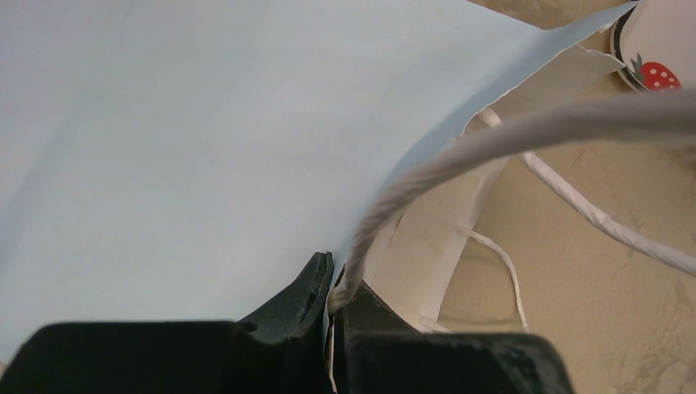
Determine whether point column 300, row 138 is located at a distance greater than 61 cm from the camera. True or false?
False

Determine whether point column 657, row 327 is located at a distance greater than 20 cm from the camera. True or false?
True

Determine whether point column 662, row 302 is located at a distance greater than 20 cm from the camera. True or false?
True

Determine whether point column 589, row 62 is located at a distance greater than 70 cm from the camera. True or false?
False

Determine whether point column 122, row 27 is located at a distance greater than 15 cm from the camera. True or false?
True

